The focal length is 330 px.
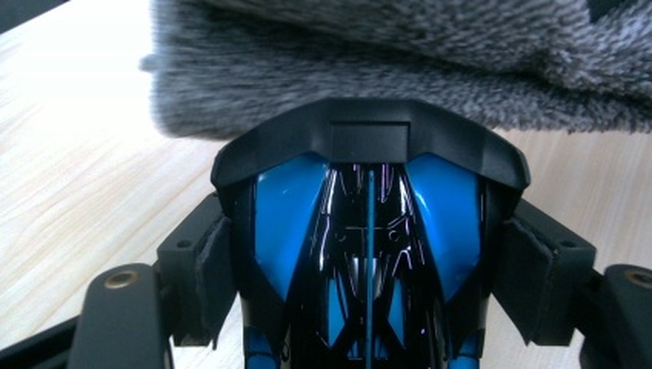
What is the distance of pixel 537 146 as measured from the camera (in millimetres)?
240

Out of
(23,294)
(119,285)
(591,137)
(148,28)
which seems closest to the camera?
(119,285)

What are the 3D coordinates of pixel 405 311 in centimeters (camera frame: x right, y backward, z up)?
(1.7, -7.2, -2.8)

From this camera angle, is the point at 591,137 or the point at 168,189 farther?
the point at 591,137

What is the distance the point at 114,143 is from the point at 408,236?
226 millimetres

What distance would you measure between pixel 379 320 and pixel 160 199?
0.178m

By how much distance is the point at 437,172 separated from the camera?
0.242 feet

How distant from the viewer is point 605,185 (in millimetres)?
226

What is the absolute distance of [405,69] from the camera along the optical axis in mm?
99

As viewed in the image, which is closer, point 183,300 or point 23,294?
point 183,300

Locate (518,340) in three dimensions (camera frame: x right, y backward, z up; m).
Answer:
(0.104, -0.176, -0.084)

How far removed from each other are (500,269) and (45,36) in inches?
14.33

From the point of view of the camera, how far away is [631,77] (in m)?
0.078

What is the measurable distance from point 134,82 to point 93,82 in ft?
0.101

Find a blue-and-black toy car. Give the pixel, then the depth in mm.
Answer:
(369,231), 74 mm

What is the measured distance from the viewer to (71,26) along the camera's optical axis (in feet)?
0.920

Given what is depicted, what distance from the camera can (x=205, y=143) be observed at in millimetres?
229

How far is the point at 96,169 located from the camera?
215mm
